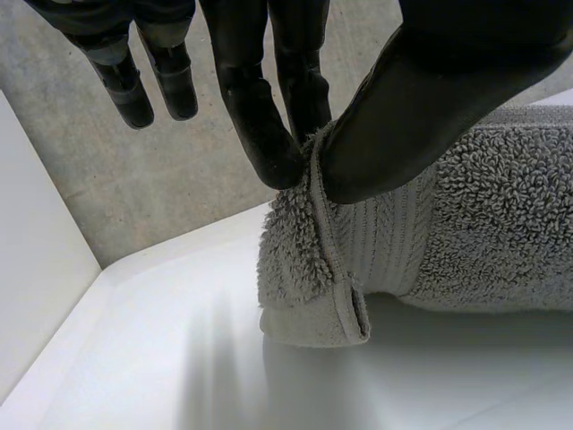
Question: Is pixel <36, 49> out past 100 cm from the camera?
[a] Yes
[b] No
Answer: [b] No

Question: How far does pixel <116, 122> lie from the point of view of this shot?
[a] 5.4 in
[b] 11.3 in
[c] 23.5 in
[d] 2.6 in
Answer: [c] 23.5 in

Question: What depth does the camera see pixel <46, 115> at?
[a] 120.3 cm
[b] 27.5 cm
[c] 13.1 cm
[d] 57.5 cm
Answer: [d] 57.5 cm

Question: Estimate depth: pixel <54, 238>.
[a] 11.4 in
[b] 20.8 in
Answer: [b] 20.8 in

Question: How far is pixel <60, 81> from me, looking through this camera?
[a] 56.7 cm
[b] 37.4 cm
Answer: [a] 56.7 cm

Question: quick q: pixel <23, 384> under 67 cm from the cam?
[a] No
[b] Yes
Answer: [b] Yes

